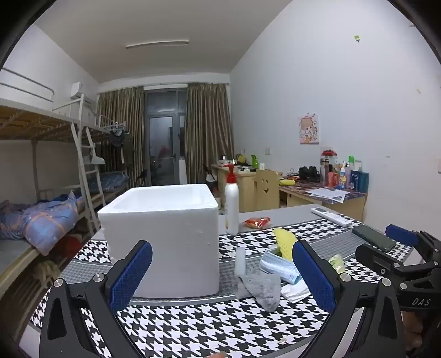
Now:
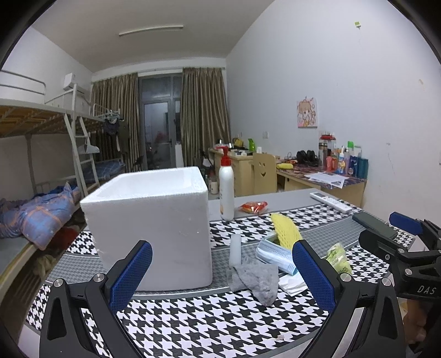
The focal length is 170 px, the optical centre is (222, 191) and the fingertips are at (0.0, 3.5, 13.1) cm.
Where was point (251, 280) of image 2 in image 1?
[255, 288]
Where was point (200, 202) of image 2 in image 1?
[212, 217]
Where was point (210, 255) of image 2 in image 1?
[218, 266]
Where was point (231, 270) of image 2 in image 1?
[236, 279]
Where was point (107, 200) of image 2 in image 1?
[124, 211]
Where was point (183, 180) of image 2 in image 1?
[192, 196]
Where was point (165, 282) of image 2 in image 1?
[174, 290]
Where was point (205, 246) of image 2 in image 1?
[213, 256]
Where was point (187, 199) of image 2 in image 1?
[200, 214]
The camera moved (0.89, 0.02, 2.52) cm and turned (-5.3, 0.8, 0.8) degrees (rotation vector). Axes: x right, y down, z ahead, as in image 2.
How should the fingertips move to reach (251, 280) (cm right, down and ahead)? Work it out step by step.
Same point in image 1: (255, 288)
Lens distortion: too large to triangulate
Depth by eye ~ 22.9 cm
Right of the camera ~ 4.3 cm
Down from the camera ~ 13.4 cm
From the fingertips = (right, down, depth) - fingertips = (4.3, 13.4, 22.9) - (0.0, 3.5, 13.1) = (4.3, 9.9, 9.8) cm
If I closed now, would that point be between the fingertips? no
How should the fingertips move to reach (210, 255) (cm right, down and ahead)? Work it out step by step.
Same point in image 1: (218, 266)
Lens distortion: small
With the camera's turn undone = (218, 266) rotated by (5.3, -0.8, -0.8) degrees = (217, 248)
Shift in x = 217 - 210 = 7 px, too small to triangulate
Depth by eye ~ 22.5 cm
Right of the camera ~ -1.6 cm
Down from the camera ~ 8.9 cm
From the fingertips = (right, down, depth) - fingertips = (-1.6, 8.9, 22.5) - (0.0, 3.5, 13.1) = (-1.6, 5.4, 9.4) cm
If I closed now, would that point be between the fingertips? no
